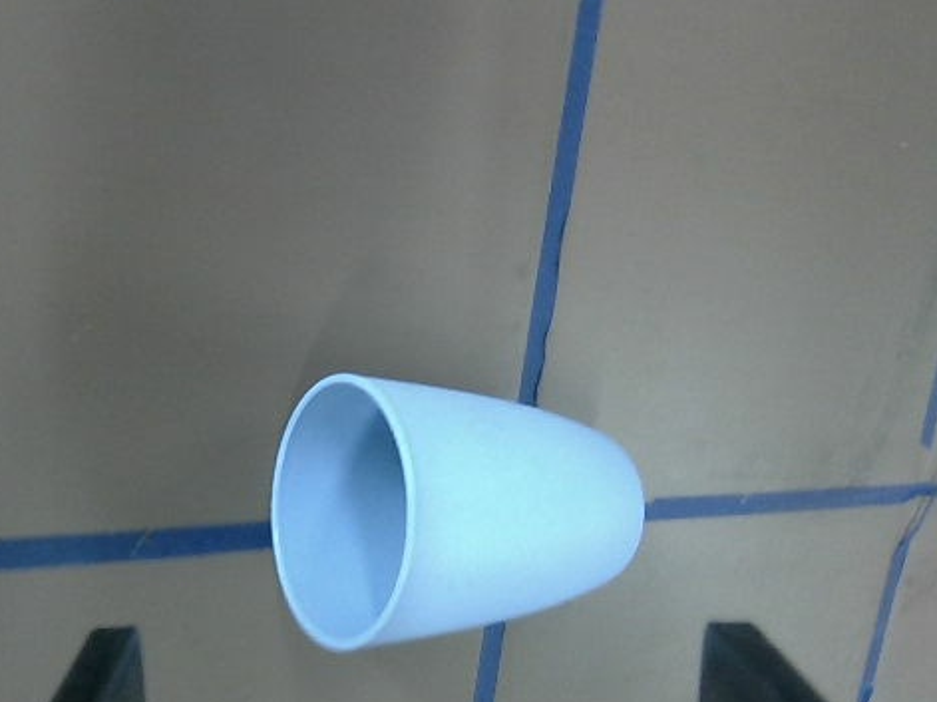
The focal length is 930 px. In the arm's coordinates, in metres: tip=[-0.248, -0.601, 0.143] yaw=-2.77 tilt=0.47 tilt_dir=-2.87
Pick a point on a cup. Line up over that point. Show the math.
Cup: at (436, 512)
Spot straight below the gripper: (181, 446)
Gap right in the image ≈ 0.045 m
Gap up in the image ≈ -0.005 m
Image right, in the arm's axes = (cos(yaw), sin(yaw)) = (cos(-2.77), sin(-2.77)) = (-0.932, -0.363)
Image up, in the arm's axes = (-sin(yaw), cos(yaw)) = (0.363, -0.932)
Move = gap right × image right + gap up × image up = 0.045 × (-0.932, -0.363) + (-0.005) × (0.363, -0.932) = (-0.044, -0.012) m
Target = tip + move = (-0.248, -0.601) + (-0.044, -0.012) = (-0.292, -0.613) m
Distance to move = √((-0.044)² + (-0.012)²) = 0.046 m
Lined up before moving (within 0.02 m)? 0.046 ≥ 0.02, so no
